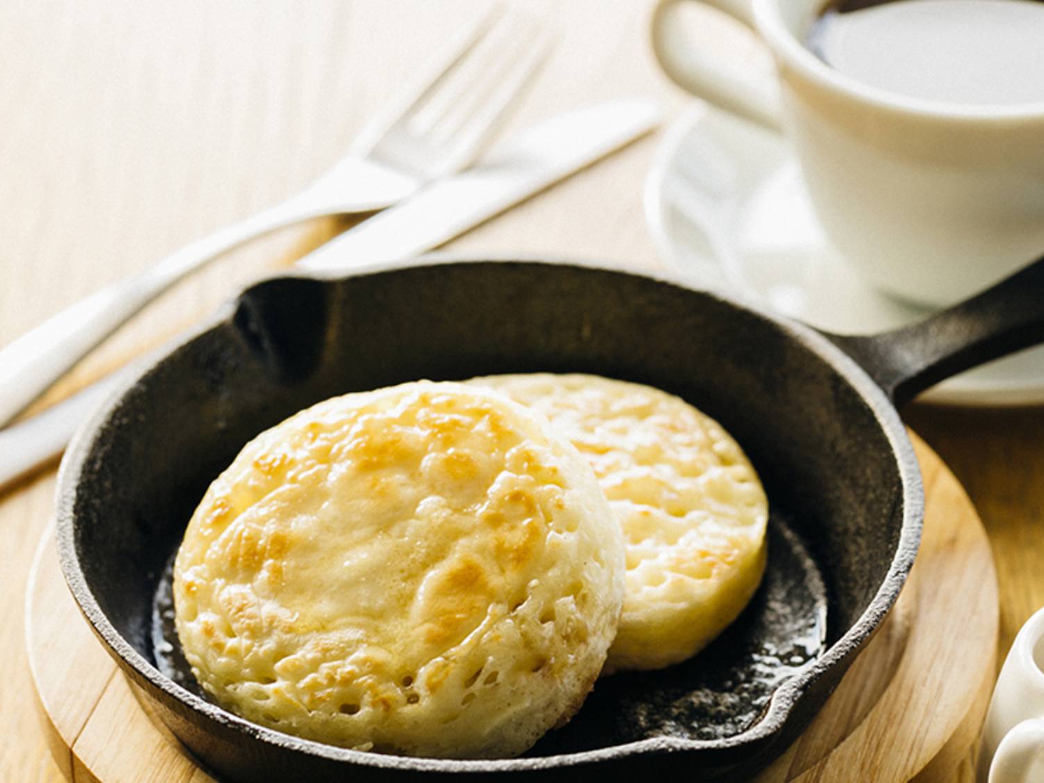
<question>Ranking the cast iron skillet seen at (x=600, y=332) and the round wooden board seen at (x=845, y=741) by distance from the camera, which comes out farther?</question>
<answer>The cast iron skillet.</answer>
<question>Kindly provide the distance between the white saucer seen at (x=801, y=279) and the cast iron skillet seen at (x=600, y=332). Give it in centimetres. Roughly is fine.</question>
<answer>Around 9 centimetres.</answer>
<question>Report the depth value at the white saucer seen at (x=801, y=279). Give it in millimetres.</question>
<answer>Around 543 millimetres.</answer>
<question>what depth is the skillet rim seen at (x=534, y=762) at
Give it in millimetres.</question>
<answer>Around 349 millimetres.</answer>
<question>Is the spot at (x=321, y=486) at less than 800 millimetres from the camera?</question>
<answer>Yes.</answer>
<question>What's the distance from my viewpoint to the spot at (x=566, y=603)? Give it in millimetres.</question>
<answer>Around 384 millimetres.</answer>
